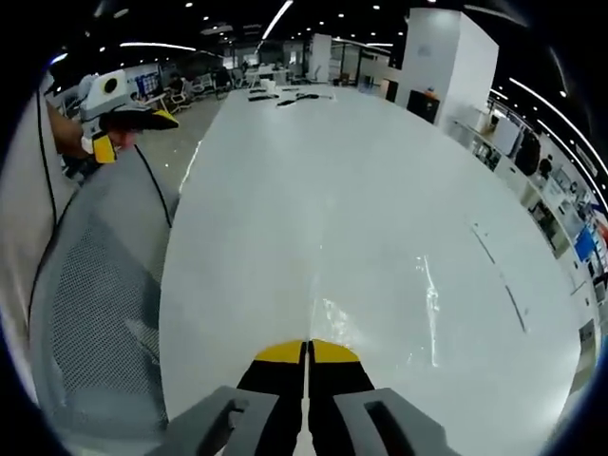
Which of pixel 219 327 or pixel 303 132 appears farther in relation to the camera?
pixel 303 132

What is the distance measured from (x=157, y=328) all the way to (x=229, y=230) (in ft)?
0.592

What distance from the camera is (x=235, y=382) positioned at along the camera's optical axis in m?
0.162

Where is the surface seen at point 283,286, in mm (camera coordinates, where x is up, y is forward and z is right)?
(-50, 234, -25)

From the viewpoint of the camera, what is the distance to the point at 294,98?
861 mm

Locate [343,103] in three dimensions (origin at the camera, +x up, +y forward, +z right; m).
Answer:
(0.746, 0.855, 0.204)

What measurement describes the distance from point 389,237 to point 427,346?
0.169 m

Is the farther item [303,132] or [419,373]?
[303,132]

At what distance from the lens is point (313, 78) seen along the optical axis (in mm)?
4670

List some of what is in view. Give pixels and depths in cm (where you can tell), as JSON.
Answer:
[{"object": "bag", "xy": [380, 309], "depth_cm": 22.0}, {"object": "grey mesh chair", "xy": [95, 313]}]

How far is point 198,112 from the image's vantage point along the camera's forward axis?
368.5cm

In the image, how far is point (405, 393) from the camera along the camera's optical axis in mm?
155

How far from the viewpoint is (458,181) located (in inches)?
17.27

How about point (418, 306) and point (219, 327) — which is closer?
point (219, 327)

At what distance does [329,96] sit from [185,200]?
42.72 inches

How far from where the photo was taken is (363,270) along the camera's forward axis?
253 millimetres

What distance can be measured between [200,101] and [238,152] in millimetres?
6609

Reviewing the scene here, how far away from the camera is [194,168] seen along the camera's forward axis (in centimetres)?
39.2
